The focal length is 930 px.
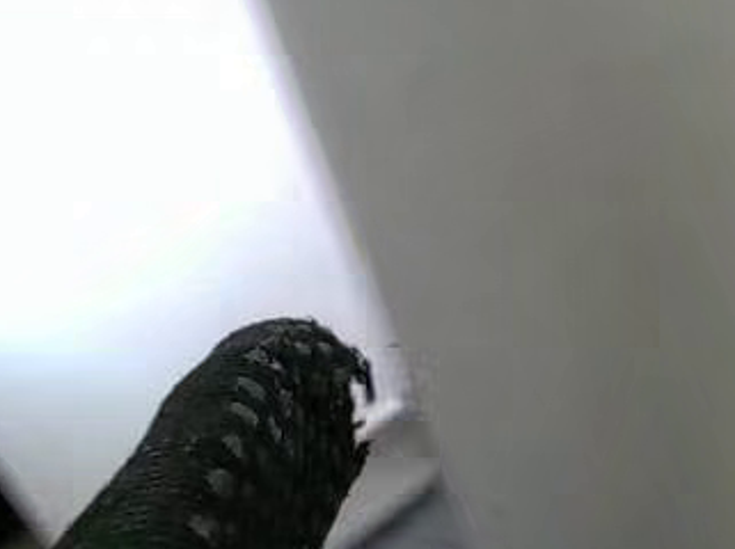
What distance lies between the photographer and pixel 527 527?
6.0 centimetres

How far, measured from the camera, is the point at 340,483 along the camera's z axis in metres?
0.088

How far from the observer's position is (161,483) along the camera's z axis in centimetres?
6.9

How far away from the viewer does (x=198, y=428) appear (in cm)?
7.5

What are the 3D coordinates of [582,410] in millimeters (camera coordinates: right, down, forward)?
(12, 8, 52)

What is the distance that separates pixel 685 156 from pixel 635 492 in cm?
2.1

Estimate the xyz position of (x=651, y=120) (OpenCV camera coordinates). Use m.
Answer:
(0.013, -0.007, 0.042)

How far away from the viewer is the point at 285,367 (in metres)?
0.088

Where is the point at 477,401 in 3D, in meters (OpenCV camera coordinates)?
(0.007, 0.008, 0.056)

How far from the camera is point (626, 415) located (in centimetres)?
5.1

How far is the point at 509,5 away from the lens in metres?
0.041

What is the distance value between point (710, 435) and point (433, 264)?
1.9cm

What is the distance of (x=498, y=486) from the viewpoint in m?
0.060

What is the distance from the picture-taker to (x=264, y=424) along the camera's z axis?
0.259 ft
